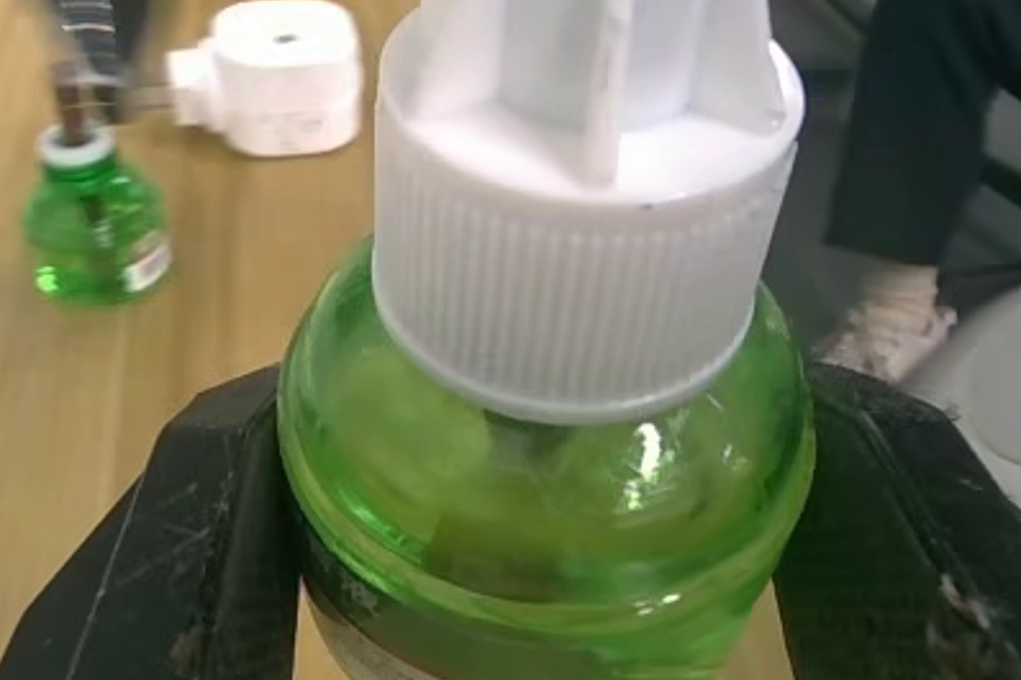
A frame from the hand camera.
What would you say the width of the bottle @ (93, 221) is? around 1.6 inches
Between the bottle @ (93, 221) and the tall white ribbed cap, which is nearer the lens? the tall white ribbed cap
